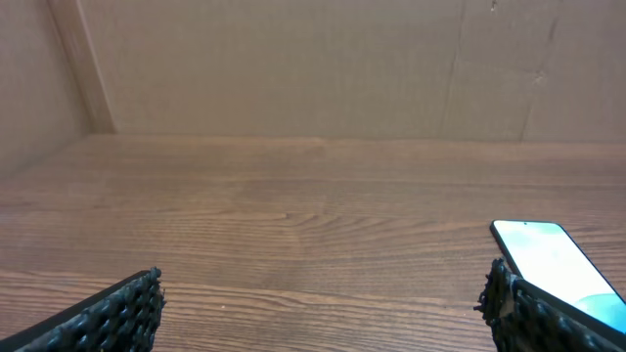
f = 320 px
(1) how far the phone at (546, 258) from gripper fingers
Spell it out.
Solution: Thirteen inches.
